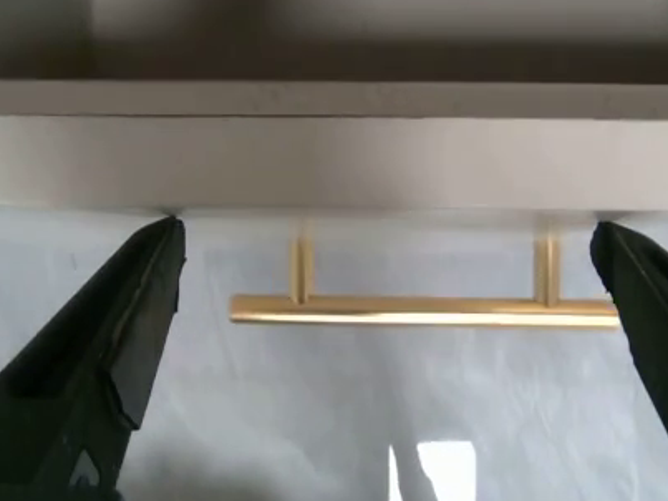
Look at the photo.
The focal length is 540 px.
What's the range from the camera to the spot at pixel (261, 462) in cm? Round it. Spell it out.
sixty-eight centimetres

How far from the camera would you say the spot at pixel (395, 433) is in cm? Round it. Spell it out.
sixty-six centimetres

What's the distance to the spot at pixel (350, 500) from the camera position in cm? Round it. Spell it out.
sixty-six centimetres

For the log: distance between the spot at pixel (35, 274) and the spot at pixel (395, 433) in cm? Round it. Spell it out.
fifty centimetres

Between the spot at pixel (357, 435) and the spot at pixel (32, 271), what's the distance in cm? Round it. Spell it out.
forty-seven centimetres

